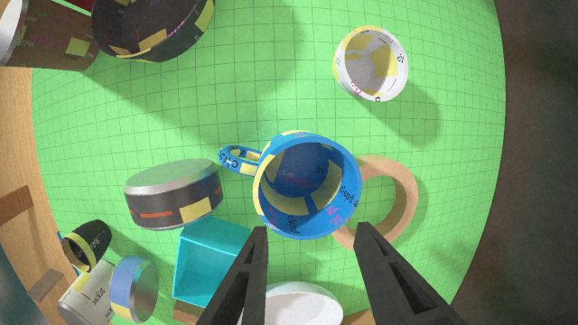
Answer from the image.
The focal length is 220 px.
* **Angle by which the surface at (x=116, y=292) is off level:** 37 degrees
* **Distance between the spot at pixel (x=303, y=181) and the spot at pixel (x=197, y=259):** 16.0 cm
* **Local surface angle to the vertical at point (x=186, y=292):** 0 degrees
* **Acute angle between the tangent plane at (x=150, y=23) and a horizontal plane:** 0 degrees
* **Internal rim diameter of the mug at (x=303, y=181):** 6.7 cm
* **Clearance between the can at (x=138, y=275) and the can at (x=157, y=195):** 7.9 cm
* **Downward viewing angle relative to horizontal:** 75 degrees
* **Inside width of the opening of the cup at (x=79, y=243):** 4.5 cm
